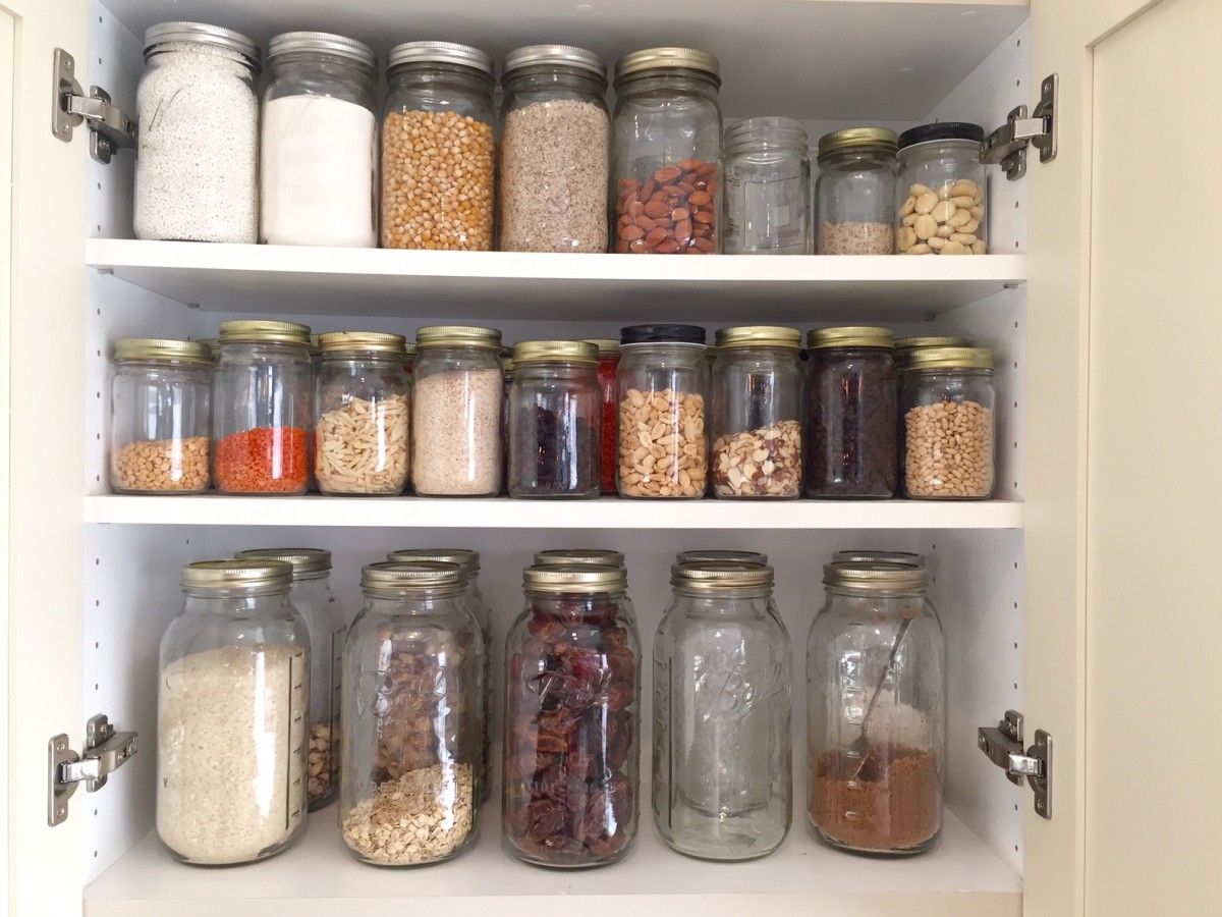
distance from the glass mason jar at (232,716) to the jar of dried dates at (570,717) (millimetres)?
Straight line: 258 mm.

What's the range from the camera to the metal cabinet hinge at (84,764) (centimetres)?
I'd estimate 85.1 cm.

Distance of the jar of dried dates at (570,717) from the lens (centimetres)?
About 91.5 cm from the camera.

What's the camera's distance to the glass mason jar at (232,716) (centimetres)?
Looks like 90.0 cm.

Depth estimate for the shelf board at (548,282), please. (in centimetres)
Estimated at 91.8 cm.

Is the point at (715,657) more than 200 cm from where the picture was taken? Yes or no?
no

